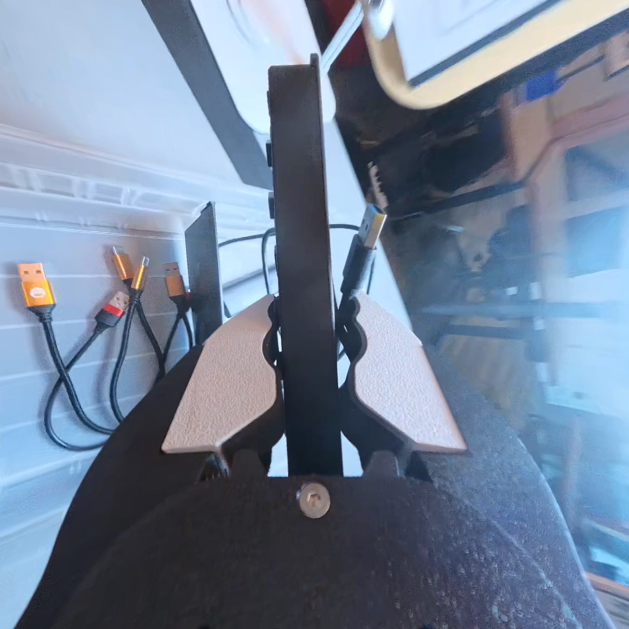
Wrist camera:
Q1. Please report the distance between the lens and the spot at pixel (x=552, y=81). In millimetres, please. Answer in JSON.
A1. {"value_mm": 1046}

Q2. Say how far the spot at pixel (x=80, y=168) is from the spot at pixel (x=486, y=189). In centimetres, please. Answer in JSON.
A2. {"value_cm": 187.7}

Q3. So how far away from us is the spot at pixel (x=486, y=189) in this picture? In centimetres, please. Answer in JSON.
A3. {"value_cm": 151.3}

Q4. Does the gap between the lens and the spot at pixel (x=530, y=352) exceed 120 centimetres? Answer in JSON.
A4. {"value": true}

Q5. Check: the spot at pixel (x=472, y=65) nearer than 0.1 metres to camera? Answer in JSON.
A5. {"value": false}

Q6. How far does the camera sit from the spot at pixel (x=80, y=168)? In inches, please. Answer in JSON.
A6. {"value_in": 5.6}

